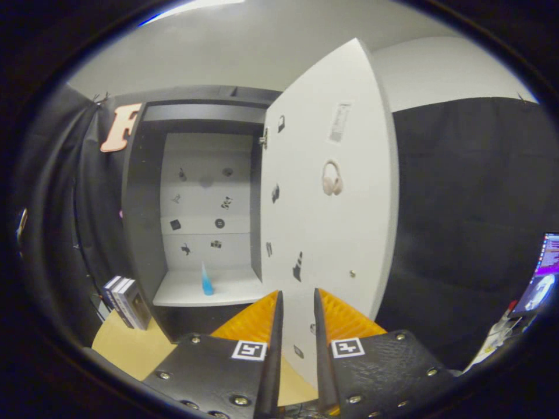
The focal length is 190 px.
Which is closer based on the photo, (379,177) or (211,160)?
(379,177)

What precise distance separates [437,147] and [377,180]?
31.05 inches

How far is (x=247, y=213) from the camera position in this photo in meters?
0.751

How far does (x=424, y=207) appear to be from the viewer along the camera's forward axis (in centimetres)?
65.5

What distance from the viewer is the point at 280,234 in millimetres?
361

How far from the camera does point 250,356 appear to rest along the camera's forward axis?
57 millimetres

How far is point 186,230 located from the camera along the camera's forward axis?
0.671 m

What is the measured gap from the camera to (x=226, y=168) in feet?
2.367

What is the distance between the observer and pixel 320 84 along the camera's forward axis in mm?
234

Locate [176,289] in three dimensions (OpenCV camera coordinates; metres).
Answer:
(-0.330, 0.277, 0.483)

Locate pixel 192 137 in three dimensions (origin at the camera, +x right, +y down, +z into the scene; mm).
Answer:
(-356, -331, 662)

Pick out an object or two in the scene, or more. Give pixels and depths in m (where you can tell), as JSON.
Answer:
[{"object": "tiny round knob", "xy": [353, 273], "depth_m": 0.184}, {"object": "lit screen", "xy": [551, 262]}, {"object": "dark cabinet", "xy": [143, 232], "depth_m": 0.441}, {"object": "tan tabletop", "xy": [126, 349]}]

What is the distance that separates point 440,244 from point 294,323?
693 millimetres

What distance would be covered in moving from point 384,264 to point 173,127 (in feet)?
2.215

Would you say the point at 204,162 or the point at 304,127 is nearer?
the point at 304,127

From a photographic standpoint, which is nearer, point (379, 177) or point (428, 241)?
point (379, 177)

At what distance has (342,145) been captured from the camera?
0.203m

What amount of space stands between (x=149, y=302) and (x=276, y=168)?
1.664 ft
